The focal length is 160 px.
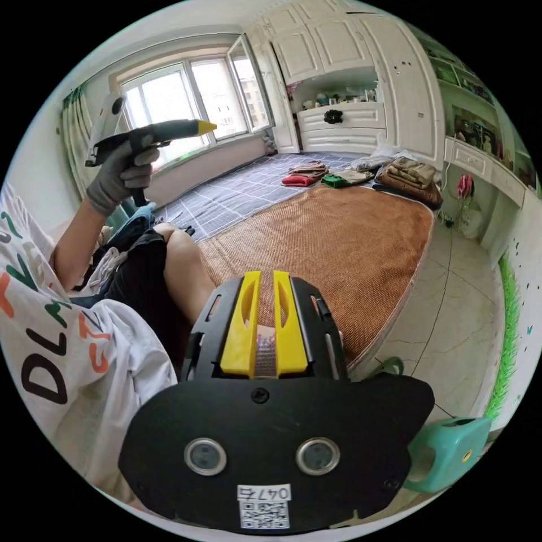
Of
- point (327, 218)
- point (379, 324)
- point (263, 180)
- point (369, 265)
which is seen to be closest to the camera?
point (379, 324)

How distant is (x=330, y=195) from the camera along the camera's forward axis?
0.846 metres

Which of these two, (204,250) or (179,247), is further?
(204,250)

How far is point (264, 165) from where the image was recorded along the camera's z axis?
195.8 cm

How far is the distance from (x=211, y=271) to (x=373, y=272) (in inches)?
22.22

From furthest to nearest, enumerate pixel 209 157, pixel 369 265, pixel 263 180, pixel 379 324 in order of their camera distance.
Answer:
pixel 209 157
pixel 263 180
pixel 369 265
pixel 379 324

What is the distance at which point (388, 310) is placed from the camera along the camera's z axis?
13.17 inches

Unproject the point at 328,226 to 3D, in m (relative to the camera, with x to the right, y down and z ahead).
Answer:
(0.237, -0.202, 0.620)

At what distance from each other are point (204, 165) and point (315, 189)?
193.9cm

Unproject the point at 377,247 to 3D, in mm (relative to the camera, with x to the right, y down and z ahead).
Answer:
(366, -95, 473)

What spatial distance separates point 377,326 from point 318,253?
28.8 centimetres

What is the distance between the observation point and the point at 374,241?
495 mm

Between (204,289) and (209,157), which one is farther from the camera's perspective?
(209,157)

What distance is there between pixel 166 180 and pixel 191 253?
215.0 cm

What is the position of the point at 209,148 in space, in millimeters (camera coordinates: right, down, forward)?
(-929, -1889, 1805)

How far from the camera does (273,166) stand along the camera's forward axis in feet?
5.726

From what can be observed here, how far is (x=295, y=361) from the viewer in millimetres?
62

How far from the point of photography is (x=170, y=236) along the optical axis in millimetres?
495

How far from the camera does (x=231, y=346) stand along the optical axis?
6.6 centimetres

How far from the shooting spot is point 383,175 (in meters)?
0.688

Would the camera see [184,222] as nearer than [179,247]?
No

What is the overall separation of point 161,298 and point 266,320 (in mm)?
323

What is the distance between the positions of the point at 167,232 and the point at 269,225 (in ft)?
1.458
